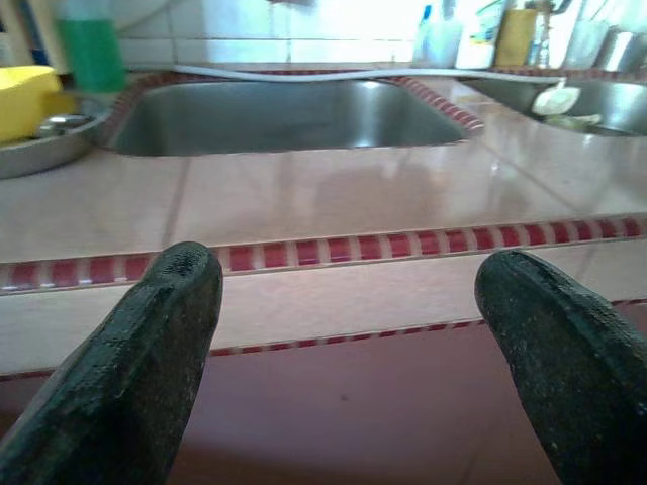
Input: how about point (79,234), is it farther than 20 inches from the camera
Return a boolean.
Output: false
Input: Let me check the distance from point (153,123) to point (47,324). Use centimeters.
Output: 41.0 centimeters
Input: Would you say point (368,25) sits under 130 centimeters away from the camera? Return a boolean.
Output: true
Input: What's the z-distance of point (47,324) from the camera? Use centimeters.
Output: 23.1 centimeters
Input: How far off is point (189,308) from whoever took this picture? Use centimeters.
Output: 7.9 centimeters
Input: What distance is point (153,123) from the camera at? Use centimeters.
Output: 57.0 centimeters
